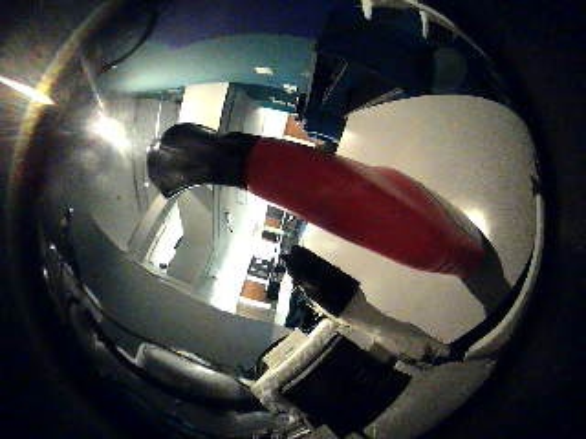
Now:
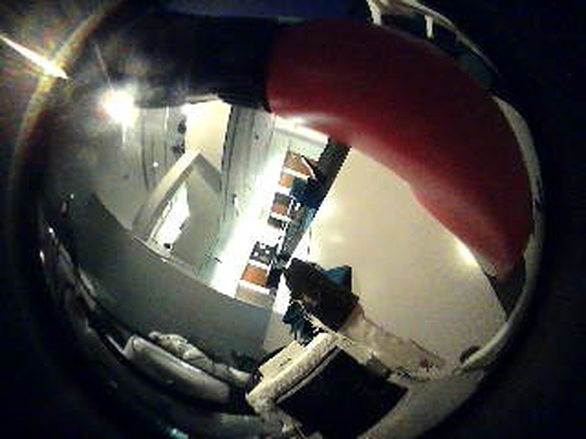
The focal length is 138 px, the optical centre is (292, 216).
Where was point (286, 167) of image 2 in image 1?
hidden
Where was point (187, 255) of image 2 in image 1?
[184, 274]
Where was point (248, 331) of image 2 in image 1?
[250, 346]
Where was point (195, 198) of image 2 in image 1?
[187, 216]
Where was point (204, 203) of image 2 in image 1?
[197, 221]
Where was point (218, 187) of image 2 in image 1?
[210, 204]
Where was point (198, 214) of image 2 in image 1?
[192, 233]
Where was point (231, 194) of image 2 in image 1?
[223, 210]
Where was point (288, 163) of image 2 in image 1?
hidden
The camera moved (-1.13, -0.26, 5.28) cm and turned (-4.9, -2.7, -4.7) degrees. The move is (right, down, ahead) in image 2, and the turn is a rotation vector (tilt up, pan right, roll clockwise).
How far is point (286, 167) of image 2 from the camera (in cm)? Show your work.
Match in image 1: hidden, so can't triangulate
Estimated depth ≈ 626.5 cm
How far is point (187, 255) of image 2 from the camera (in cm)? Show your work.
Match in image 1: (184, 274)
Lens distortion: too large to triangulate
Estimated depth ≈ 394.7 cm
